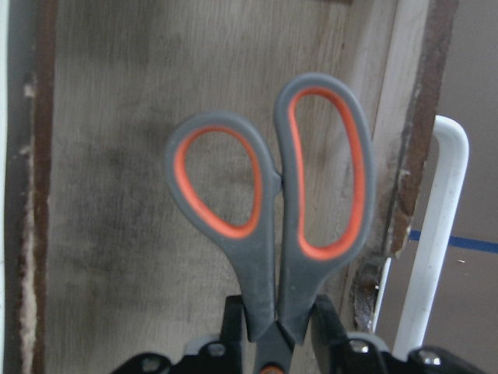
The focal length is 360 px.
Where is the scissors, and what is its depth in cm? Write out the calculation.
Pixel: (277, 319)
Opposite edges: (223, 251), (374, 181)
Span in the image = sqrt((374 - 223)^2 + (251 - 181)^2) = 166 px
Actual span ≈ 6.5 cm
Depth = focal length * actual span / span in the image = 360 * 6.5 / 166 = 14.1 cm
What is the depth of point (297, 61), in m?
0.192
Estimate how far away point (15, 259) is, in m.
0.116
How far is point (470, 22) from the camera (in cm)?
30.4
